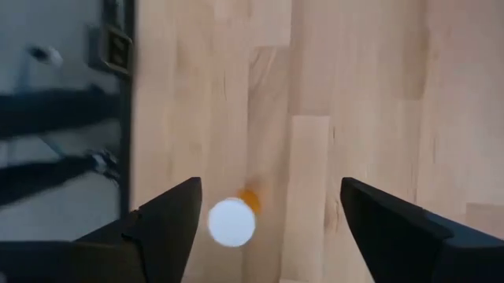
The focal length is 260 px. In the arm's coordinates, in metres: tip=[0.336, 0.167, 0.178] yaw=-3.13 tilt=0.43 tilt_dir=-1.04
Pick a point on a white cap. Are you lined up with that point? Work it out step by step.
White cap: pixel (232, 222)
Going straight down, the gripper lands at: (295, 160)
Gap right in the picture ≈ -0.055 m
Gap up in the picture ≈ -0.054 m
Picture right, in the arm's axes = (cos(yaw), sin(yaw)) = (cos(-3.13), sin(-3.13)) = (-1.000, -0.012)
Picture up, in the arm's axes = (-sin(yaw), cos(yaw)) = (0.012, -1.000)
Move = gap right × picture right + gap up × picture up = -0.055 × (-1.000, -0.012) + (-0.054) × (0.012, -1.000) = (0.054, 0.055) m
Target = tip + move = (0.336, 0.167) + (0.054, 0.055) = (0.390, 0.222) m
Distance to move = √(0.054² + 0.055²) = 0.077 m
Lined up (within 0.02 m)? 0.077 ≥ 0.02, so no
